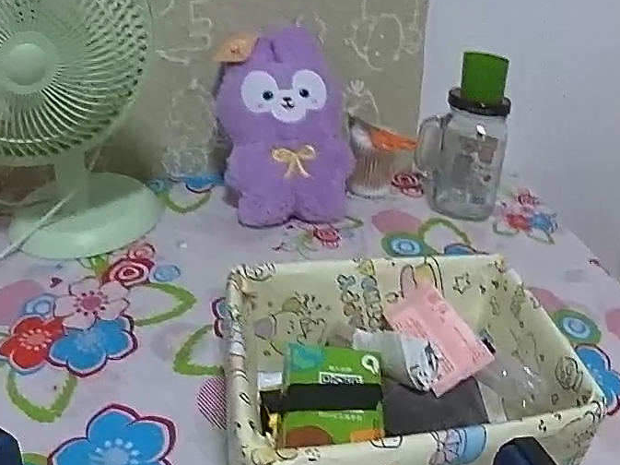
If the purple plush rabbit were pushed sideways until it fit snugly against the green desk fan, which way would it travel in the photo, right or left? left
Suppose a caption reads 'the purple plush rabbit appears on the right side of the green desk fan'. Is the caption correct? yes
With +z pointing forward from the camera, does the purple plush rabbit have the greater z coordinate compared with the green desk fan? yes
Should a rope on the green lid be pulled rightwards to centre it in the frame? no
